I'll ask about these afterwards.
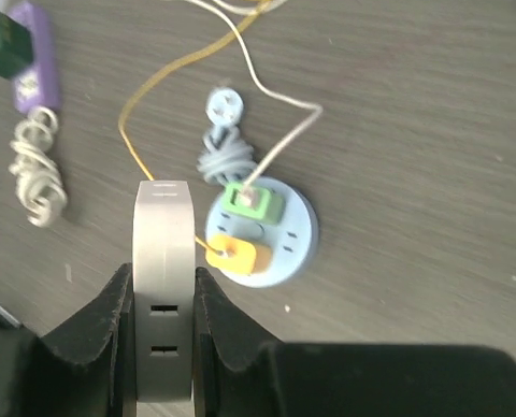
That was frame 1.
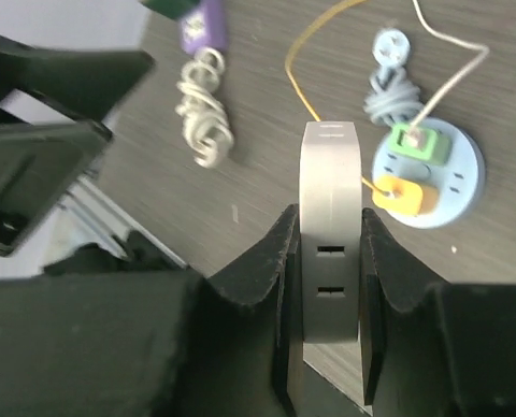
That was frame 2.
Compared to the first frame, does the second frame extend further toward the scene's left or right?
left
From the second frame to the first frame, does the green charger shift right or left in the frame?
left
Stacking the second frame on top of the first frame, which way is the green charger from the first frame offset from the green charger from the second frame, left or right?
left
